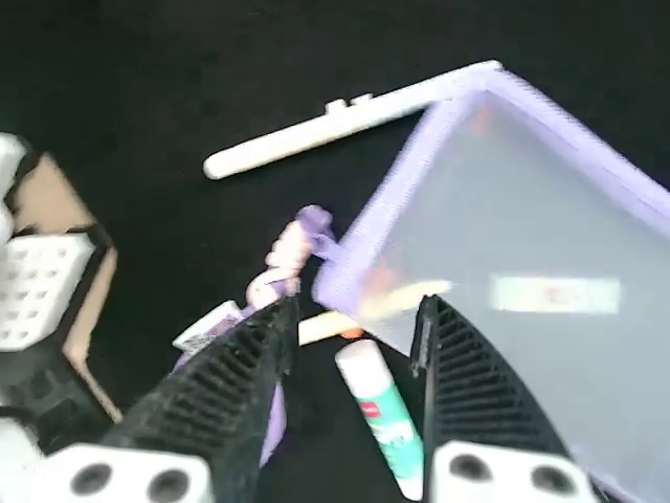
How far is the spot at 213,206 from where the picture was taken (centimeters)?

23.8cm

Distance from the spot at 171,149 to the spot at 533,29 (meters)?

0.188m

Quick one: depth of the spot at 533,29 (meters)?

0.234m

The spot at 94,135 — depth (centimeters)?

23.3cm

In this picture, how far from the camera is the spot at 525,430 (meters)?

0.087m

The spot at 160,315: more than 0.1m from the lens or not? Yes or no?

yes

